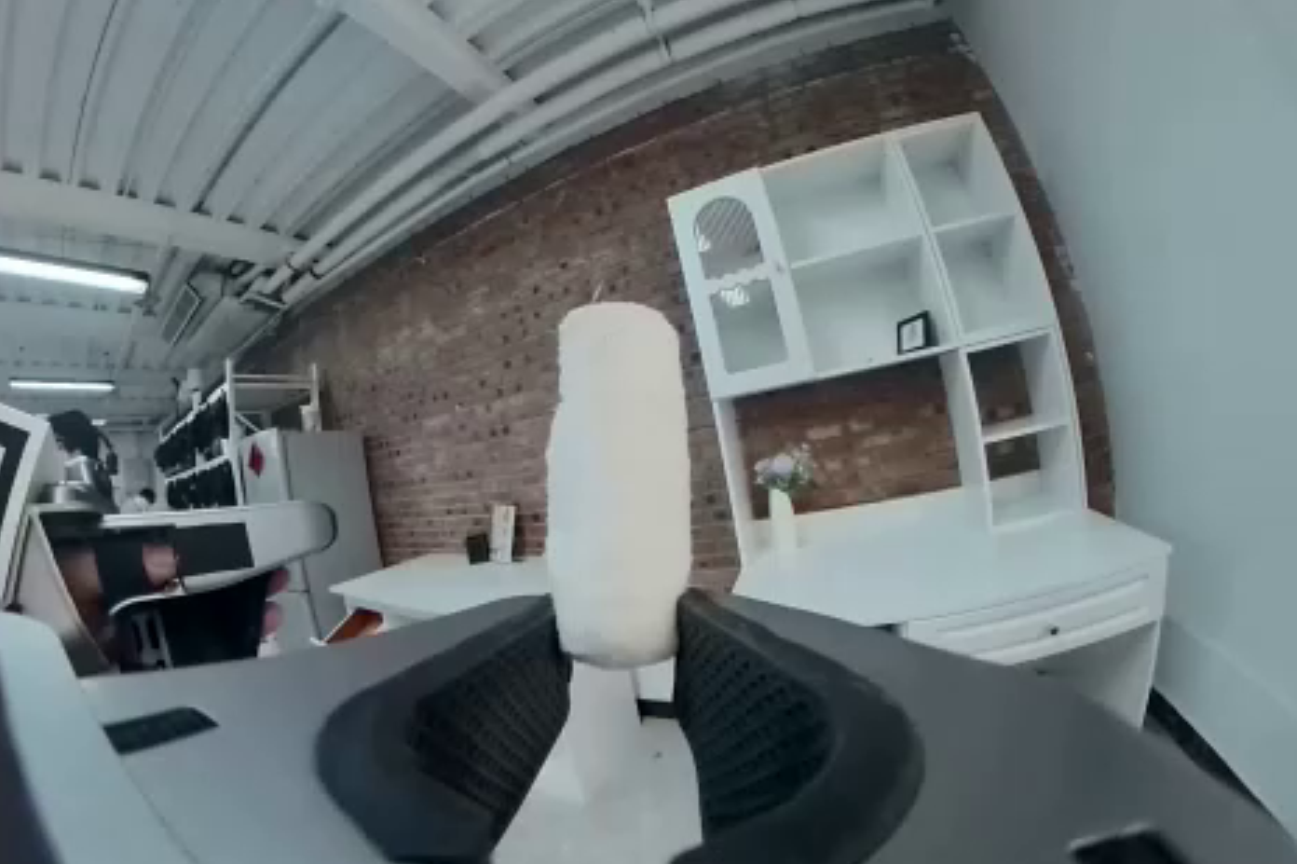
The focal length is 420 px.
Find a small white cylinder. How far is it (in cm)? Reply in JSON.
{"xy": [619, 485], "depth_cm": 10.1}
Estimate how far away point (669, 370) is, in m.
0.110
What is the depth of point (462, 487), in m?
1.958
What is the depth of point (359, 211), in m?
1.762
